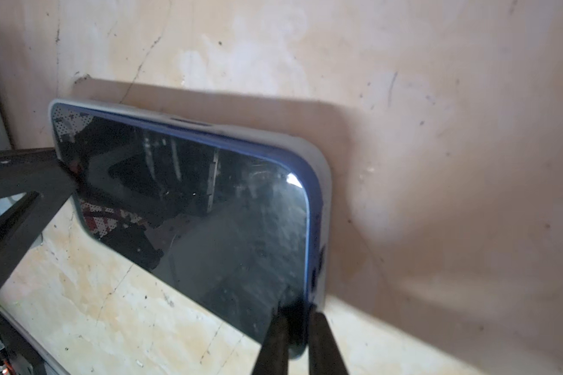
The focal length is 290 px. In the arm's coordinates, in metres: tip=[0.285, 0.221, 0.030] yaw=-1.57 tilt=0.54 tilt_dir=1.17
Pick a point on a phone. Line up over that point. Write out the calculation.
Phone: pixel (207, 201)
Where the gripper would land: (317, 302)
Gap right in the picture ≈ -0.032 m
Gap up in the picture ≈ 0.040 m
Picture right, in the arm's axes = (cos(yaw), sin(yaw)) = (cos(-1.57), sin(-1.57)) = (0.001, -1.000)
Picture up, in the arm's axes = (-sin(yaw), cos(yaw)) = (1.000, 0.001)
Move = gap right × picture right + gap up × picture up = -0.032 × (0.001, -1.000) + 0.040 × (1.000, 0.001) = (0.040, 0.032) m
Goal = tip + move = (0.285, 0.221) + (0.040, 0.032) = (0.325, 0.253) m
Length of the move = √(0.040² + 0.032²) = 0.051 m
Lined up before moving (within 0.02 m)? 0.051 ≥ 0.02, so no
